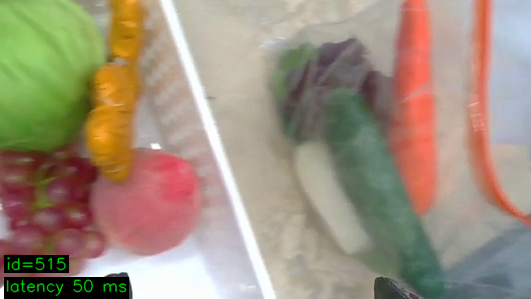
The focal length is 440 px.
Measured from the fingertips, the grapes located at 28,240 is 18.5 cm away.
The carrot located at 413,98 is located 24.0 cm from the end effector's fingertips.
